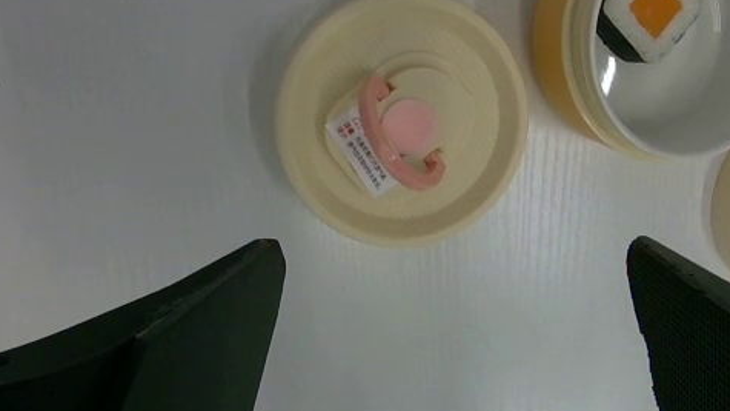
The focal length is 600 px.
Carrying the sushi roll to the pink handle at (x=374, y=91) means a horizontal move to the left in the frame.
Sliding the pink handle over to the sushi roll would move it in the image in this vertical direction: up.
